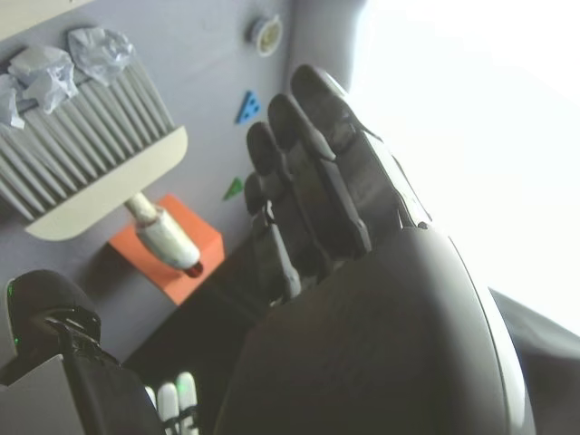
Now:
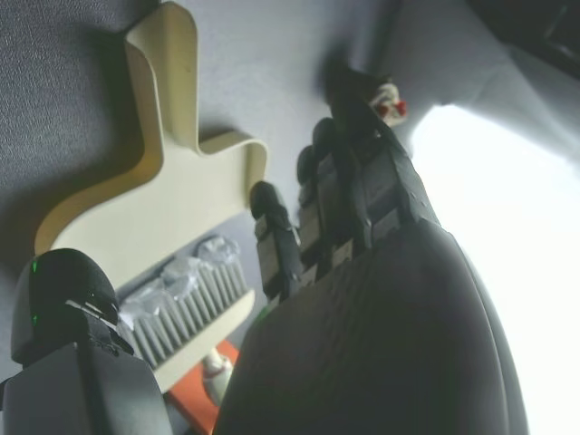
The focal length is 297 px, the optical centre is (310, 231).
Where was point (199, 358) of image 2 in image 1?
[120, 202]
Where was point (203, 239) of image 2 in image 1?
[71, 27]
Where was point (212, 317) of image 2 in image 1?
[127, 155]
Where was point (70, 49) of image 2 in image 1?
out of view
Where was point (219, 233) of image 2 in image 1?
[98, 22]
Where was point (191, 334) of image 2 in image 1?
[100, 173]
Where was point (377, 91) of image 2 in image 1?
out of view
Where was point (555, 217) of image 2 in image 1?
out of view
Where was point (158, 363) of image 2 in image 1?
[57, 202]
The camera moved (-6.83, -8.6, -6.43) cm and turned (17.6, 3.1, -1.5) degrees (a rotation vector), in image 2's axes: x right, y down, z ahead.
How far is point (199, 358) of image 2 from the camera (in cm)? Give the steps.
Same point in image 1: (120, 202)
Lens distortion: small
Corrected for the turn = (120, 202) rotated by (-17.6, -3.1, 1.5) degrees = (93, 289)
Shift in x = 93 - 199 = -106 px
Pixels from centre = 93 - 310 = -217 px
Depth = (focal length · move right - pixels from centre · move ahead) / shift = (297 · (-6.83) - (-217) · (-6.43)) / (-106) = (-2028.51 - 1395.31) / (-106) = -3423.82 / (-106) = 32.3 cm
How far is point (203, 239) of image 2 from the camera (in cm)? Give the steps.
Same point in image 1: (71, 27)
Lens distortion: too large to triangulate
Depth ≈ 28.6 cm
